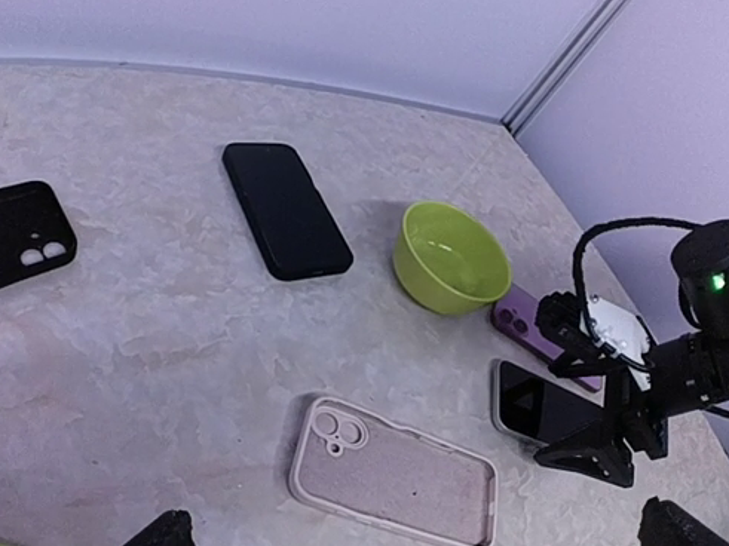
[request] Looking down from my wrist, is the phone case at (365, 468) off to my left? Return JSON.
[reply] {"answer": true}
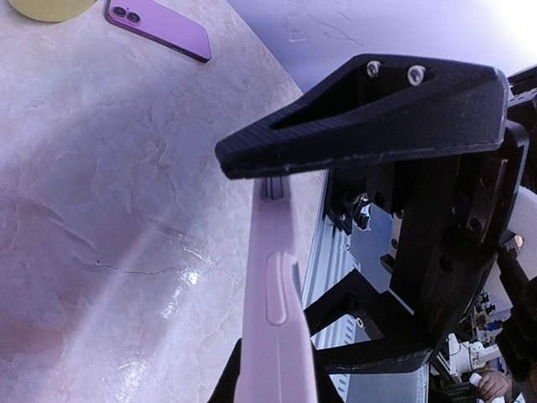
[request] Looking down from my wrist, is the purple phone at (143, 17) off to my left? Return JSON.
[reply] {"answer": true}
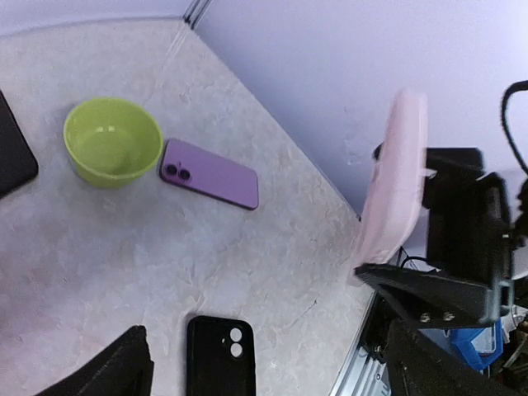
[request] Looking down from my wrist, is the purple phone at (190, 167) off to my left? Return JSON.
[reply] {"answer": true}
